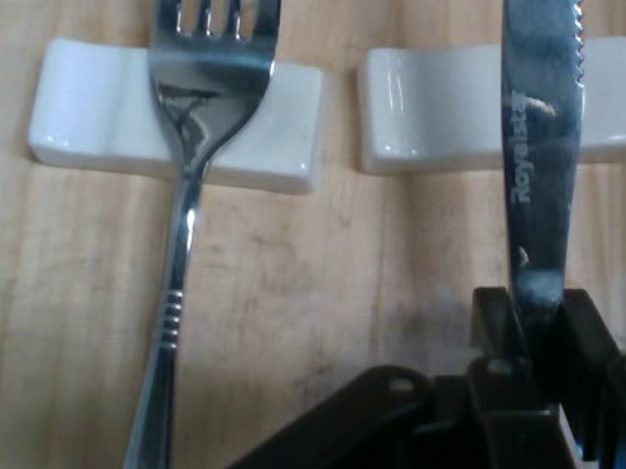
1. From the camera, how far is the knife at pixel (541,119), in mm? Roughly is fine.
160mm
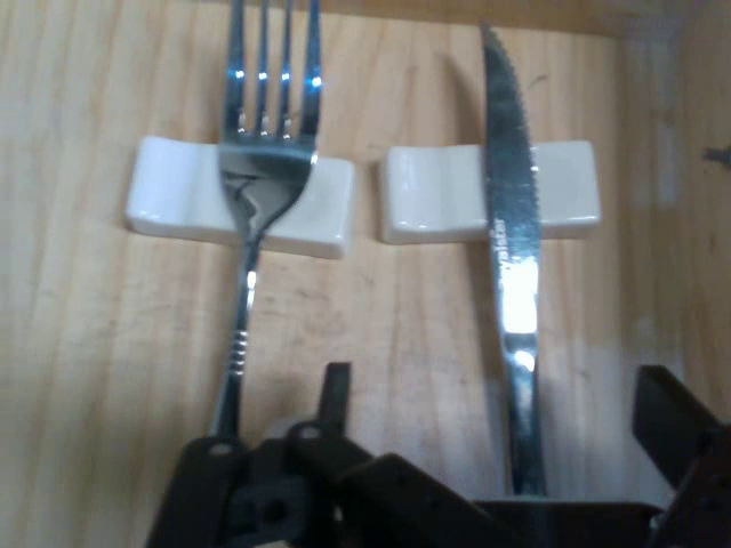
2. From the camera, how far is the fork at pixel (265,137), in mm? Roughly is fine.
237mm
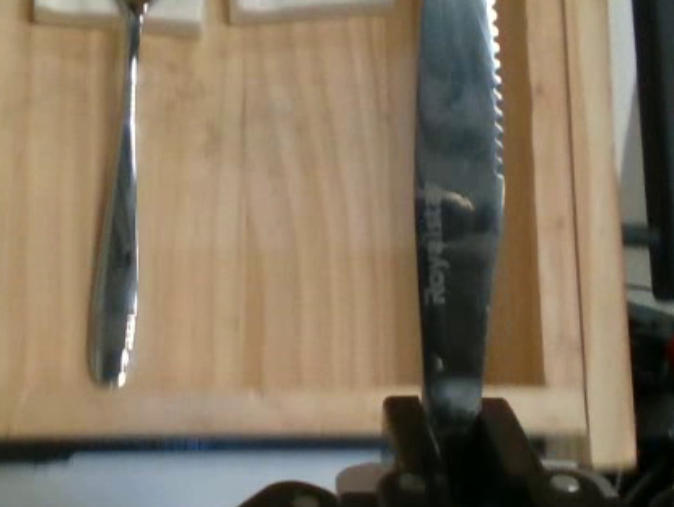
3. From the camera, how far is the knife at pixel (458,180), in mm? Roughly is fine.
164mm
